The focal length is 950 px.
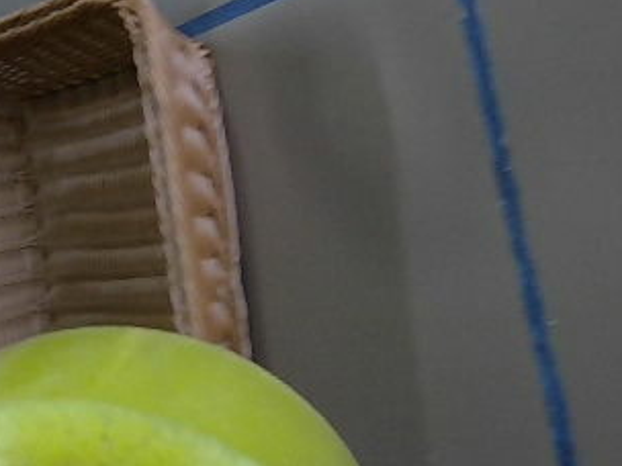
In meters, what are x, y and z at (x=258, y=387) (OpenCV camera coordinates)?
(-0.008, 0.022, 0.137)

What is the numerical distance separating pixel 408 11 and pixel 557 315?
0.151 metres

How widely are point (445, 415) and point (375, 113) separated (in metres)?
0.145

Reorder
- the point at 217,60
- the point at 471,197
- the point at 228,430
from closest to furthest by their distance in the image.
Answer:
the point at 228,430 < the point at 471,197 < the point at 217,60

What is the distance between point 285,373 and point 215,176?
111mm

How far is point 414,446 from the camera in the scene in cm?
45.8

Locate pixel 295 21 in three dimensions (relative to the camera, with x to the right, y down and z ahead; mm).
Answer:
(-8, -108, 475)

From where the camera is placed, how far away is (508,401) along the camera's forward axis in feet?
1.381

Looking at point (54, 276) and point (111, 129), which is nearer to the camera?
point (111, 129)

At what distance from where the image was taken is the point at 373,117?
0.451 m

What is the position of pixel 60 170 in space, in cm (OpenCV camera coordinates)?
(-16.5, -4.1, 61.7)

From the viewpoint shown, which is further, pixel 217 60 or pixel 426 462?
pixel 217 60

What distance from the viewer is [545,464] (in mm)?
413

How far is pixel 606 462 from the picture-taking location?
39.5cm

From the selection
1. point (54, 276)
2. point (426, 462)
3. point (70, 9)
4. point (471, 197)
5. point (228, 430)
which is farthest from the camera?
point (54, 276)

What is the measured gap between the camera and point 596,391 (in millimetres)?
393

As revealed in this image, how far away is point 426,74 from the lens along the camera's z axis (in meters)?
0.428

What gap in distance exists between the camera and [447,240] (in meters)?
0.432

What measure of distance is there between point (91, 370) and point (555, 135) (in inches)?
11.83

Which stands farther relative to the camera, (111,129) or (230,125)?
(111,129)

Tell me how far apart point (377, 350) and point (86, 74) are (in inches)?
9.96

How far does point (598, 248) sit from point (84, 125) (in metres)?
0.343

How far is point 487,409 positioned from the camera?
16.87 inches
